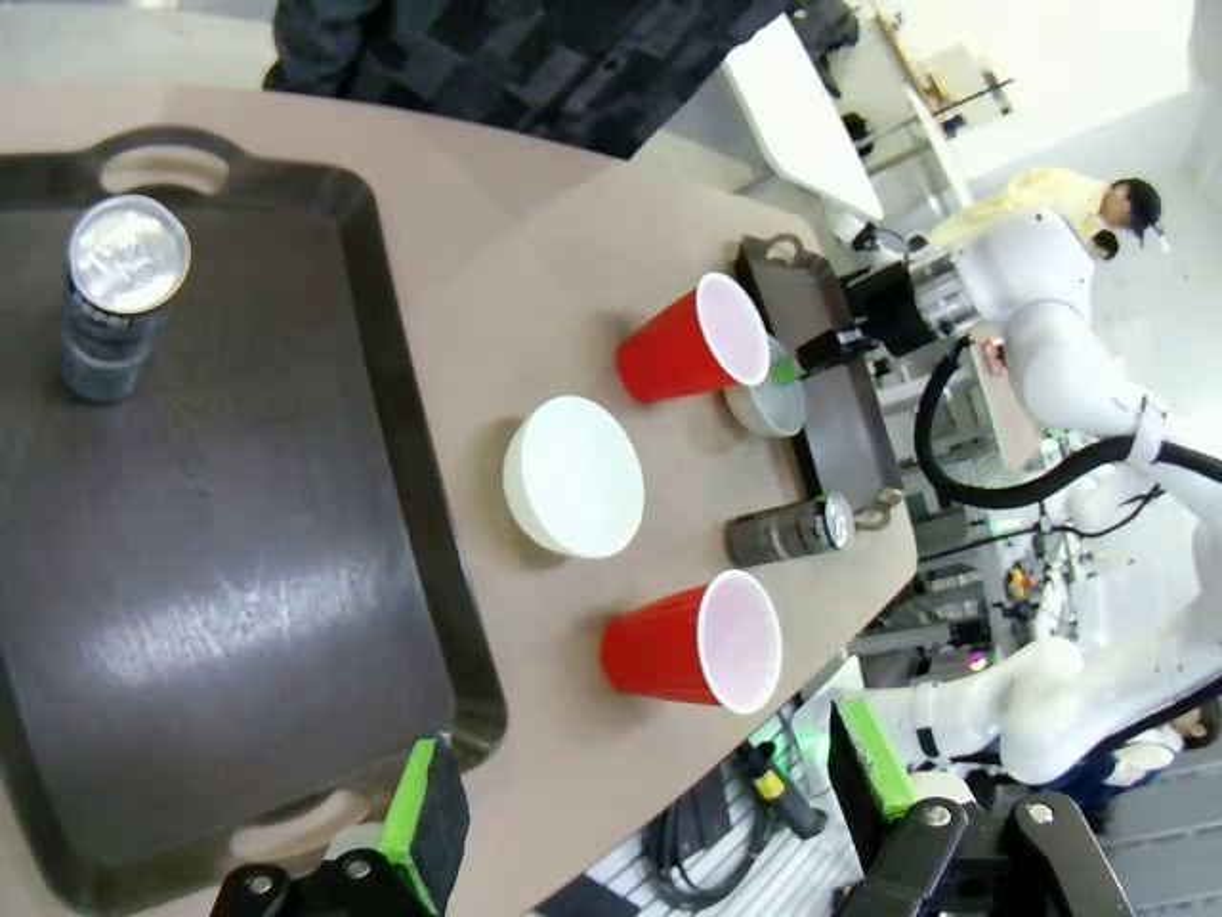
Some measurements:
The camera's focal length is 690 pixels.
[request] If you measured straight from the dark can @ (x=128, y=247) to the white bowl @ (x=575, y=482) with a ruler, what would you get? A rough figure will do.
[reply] about 31 centimetres
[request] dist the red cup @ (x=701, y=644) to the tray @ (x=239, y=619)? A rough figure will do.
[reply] about 27 centimetres
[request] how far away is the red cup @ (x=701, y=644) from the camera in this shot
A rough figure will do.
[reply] about 42 centimetres
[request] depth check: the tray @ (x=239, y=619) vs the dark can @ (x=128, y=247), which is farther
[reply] the tray
